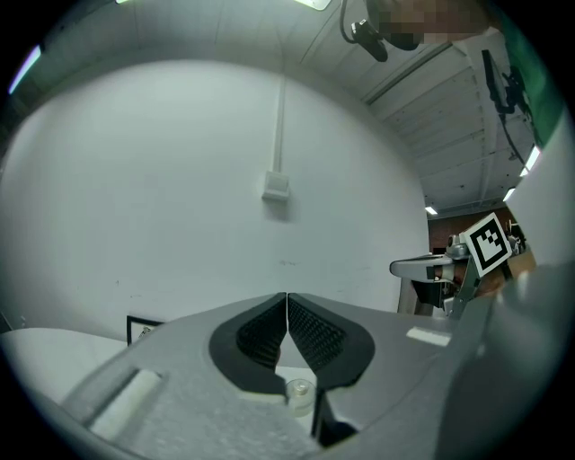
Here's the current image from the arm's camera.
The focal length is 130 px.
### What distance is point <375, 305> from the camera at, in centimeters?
The camera is 64.7 centimeters from point <375, 305>.

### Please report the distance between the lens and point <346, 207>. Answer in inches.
It's 24.6 inches away.

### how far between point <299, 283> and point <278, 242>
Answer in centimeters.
Approximately 17.5 centimeters.

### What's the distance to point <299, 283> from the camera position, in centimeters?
Its depth is about 48.0 centimeters.

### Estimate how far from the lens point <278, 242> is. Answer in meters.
I'd estimate 0.467 meters.

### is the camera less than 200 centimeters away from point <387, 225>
yep

